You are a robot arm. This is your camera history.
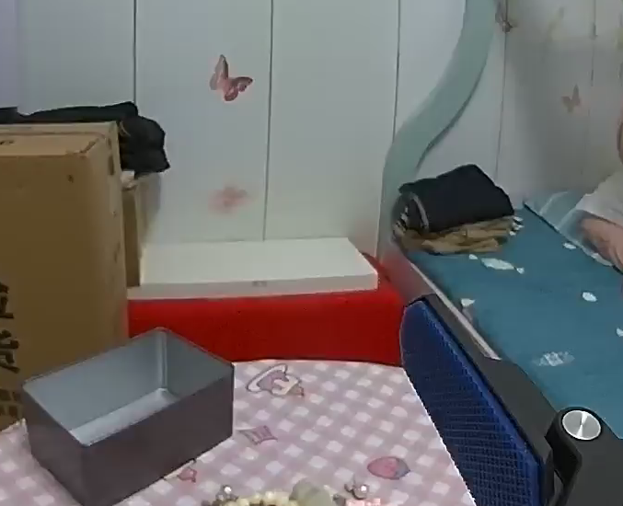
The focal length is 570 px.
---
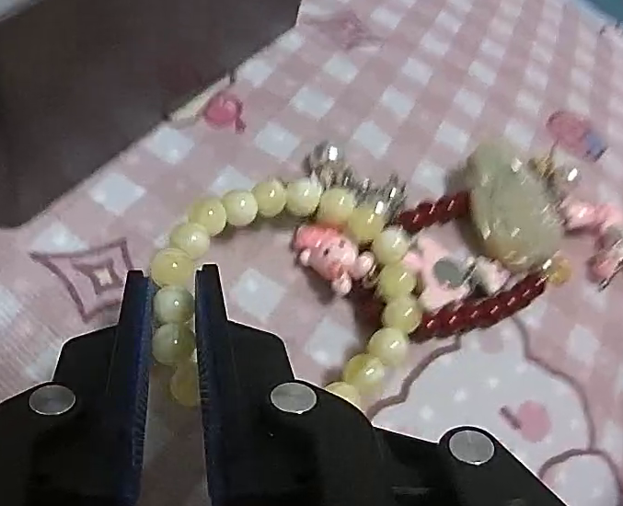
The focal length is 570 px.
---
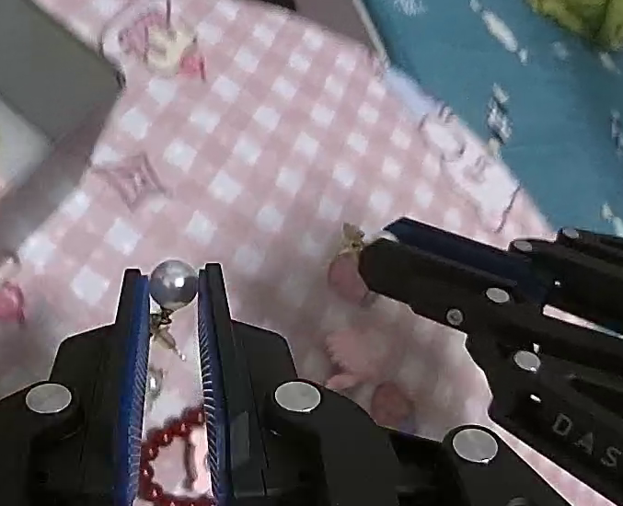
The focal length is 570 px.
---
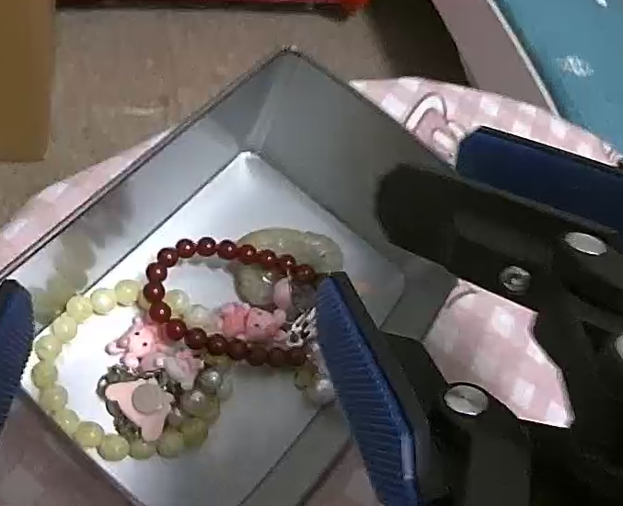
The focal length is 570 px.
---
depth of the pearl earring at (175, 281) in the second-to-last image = 0.4 feet
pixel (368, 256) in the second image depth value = 0.5 feet
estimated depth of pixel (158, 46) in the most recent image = 3.8 feet
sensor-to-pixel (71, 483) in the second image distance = 0.2 feet
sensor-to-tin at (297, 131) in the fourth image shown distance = 0.7 feet
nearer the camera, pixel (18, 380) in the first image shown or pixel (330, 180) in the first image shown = Pixel (18, 380) in the first image shown
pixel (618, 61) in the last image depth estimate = 3.2 feet
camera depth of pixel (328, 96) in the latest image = 0.7 feet
